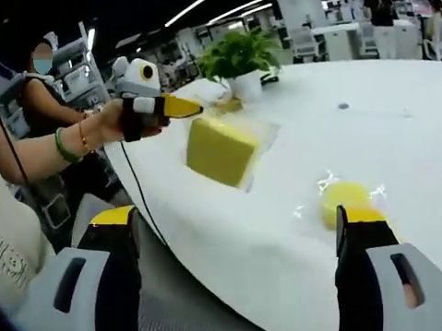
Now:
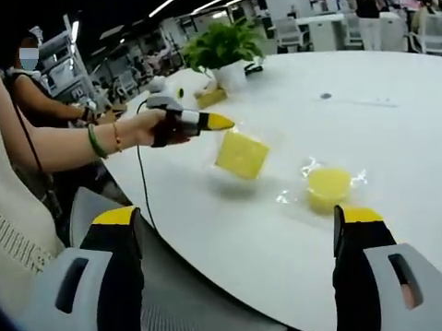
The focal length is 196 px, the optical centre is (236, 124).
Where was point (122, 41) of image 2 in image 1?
[138, 50]
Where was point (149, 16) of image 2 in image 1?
[166, 25]
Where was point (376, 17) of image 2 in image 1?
[390, 25]
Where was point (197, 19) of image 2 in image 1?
[213, 30]
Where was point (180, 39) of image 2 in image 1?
[196, 49]
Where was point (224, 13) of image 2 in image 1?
[240, 23]
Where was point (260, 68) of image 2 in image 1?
[276, 78]
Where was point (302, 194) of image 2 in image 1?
[317, 209]
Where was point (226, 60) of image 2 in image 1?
[241, 69]
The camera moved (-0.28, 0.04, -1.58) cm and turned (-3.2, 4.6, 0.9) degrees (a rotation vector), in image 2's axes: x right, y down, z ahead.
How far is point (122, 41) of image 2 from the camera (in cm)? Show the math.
In image 1: (138, 50)
Lens distortion: too large to triangulate
Depth by eye ≈ 452.8 cm
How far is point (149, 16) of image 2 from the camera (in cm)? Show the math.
In image 1: (166, 25)
Lens distortion: too large to triangulate
Depth by eye ≈ 458.8 cm
